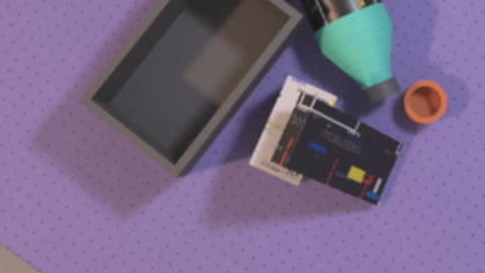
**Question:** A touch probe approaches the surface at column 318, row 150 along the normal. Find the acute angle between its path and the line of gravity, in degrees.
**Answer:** 52 deg

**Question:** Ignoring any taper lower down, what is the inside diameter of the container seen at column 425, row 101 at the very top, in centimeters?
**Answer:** 2.6 cm

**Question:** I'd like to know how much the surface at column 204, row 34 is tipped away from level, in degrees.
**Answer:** 0 deg

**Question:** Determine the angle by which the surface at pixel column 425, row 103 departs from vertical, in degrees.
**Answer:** 90 deg

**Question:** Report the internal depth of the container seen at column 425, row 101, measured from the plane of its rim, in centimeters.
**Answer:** 1.9 cm

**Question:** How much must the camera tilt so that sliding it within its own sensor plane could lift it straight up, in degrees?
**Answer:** 87 deg

